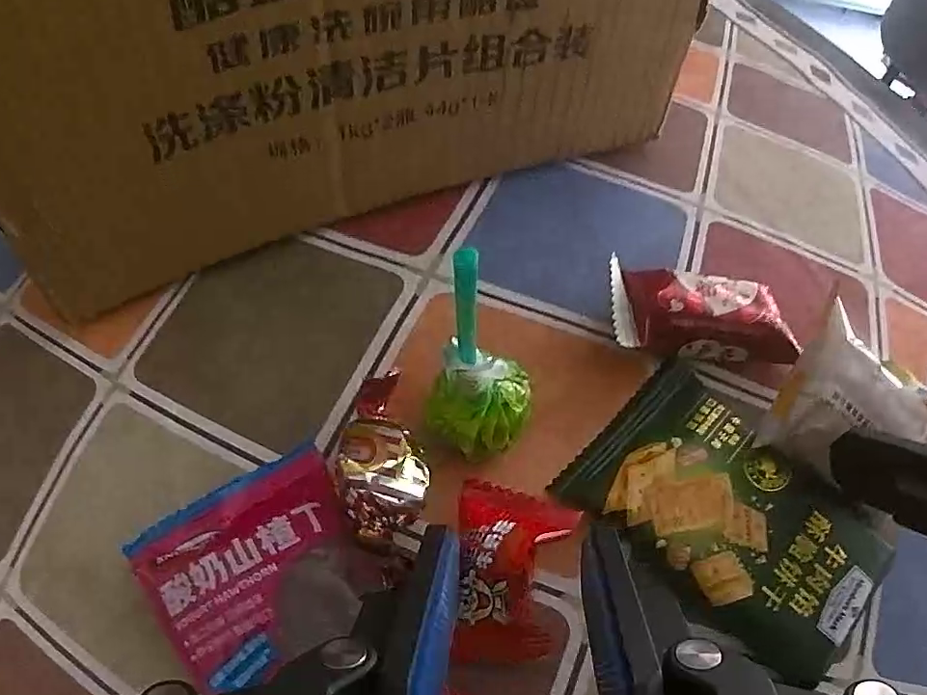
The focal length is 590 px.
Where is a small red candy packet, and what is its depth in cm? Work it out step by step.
Location: (662, 309)
Edge pixels: (694, 359), (710, 276)
Size in the image = √((710 - 694)² + (359 - 276)²) = 85 px
True size ≈ 2.4 cm
Distance from the camera = focal length × true size / size in the image = 590 × 2.4 / 85 = 16.7 cm
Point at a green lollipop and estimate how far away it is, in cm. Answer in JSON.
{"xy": [479, 401], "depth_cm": 13.1}
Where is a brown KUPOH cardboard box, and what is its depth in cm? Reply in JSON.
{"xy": [212, 10], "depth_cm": 10.1}
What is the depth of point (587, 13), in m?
0.149
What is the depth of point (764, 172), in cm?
22.3
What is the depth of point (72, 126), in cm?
10.2
